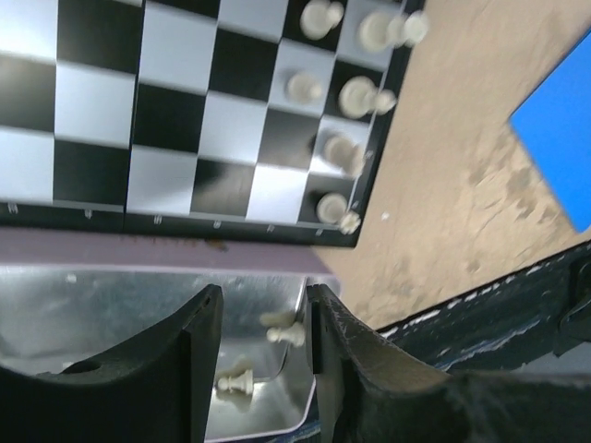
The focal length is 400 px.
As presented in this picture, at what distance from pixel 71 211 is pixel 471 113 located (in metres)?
0.254

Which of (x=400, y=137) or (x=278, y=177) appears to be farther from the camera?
(x=400, y=137)

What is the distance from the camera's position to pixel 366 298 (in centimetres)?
30.2

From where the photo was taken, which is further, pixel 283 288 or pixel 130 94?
pixel 283 288

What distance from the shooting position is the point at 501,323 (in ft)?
1.203

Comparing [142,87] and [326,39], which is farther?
[326,39]

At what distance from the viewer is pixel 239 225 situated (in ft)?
0.739

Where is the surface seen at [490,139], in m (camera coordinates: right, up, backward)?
(0.141, 0.059, -0.289)

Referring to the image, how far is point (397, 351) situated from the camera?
8.5 cm

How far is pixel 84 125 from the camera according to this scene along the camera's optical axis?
17.9 cm

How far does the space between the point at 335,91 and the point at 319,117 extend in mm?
16

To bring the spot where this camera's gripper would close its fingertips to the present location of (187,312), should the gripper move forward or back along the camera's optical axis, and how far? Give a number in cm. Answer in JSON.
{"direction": "back", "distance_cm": 3.8}

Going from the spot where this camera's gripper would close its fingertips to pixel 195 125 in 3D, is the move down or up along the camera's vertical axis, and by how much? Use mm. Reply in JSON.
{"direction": "up", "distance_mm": 74}

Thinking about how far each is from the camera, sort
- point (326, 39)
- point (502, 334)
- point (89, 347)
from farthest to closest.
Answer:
point (502, 334)
point (89, 347)
point (326, 39)

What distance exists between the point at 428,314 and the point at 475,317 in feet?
0.172

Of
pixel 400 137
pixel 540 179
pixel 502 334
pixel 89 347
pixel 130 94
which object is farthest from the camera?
pixel 502 334

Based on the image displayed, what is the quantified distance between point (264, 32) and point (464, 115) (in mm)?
154

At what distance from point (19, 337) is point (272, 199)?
161mm

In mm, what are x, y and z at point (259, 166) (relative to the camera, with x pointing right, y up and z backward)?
(-20, 30, -216)

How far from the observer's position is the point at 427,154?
273mm

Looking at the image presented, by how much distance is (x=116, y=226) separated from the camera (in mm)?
201

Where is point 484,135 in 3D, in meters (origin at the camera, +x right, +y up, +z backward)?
(0.135, 0.062, -0.285)

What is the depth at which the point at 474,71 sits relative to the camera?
0.263 meters

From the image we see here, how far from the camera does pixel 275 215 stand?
23.1 cm

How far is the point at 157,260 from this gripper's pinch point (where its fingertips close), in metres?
0.069

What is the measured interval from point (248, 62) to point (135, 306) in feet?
0.503

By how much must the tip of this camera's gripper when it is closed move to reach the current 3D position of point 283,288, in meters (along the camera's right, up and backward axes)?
(0.002, -0.018, -0.118)
